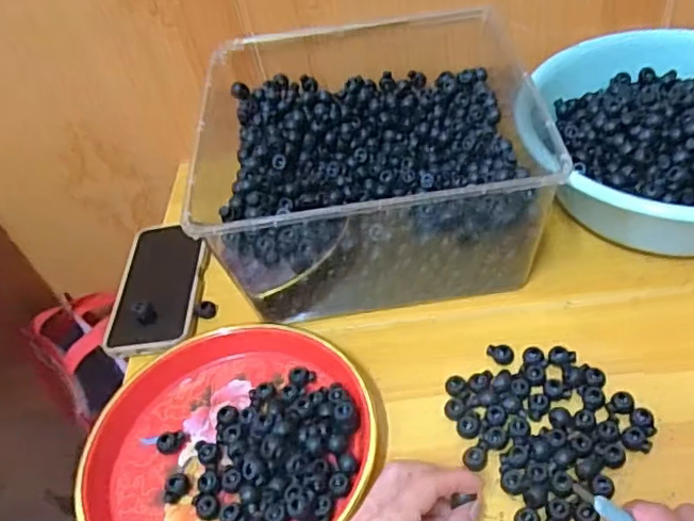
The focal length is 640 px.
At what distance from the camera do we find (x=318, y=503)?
455mm

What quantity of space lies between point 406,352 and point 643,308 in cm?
20.7

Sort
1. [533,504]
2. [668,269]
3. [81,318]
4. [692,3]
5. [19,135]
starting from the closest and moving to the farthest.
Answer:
[533,504] → [668,269] → [692,3] → [19,135] → [81,318]

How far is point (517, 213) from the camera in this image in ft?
1.686

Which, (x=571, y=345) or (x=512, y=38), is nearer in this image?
(x=571, y=345)

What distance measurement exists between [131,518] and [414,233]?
298mm

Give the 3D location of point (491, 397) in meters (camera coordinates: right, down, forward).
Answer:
(0.114, 0.108, 0.495)

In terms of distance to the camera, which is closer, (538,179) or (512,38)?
(538,179)

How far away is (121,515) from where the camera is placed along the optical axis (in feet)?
1.573

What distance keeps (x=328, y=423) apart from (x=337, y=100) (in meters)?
0.340

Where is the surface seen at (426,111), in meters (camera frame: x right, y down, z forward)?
(0.084, -0.155, 0.671)

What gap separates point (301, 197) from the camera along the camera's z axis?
620mm

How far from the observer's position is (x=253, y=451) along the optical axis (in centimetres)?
48.9

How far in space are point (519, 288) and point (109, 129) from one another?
0.482 m

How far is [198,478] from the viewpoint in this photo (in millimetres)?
488

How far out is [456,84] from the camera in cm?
66.6

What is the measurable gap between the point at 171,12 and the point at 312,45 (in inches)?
5.42

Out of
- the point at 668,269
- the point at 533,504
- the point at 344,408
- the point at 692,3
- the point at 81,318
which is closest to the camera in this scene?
the point at 533,504

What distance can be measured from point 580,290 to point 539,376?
0.107 m

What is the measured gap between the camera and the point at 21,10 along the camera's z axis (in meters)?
0.647

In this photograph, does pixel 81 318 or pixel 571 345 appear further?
pixel 81 318

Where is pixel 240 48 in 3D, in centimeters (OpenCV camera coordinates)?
(-10.6, -21.3, 66.8)

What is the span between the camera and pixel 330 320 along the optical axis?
59.0 centimetres
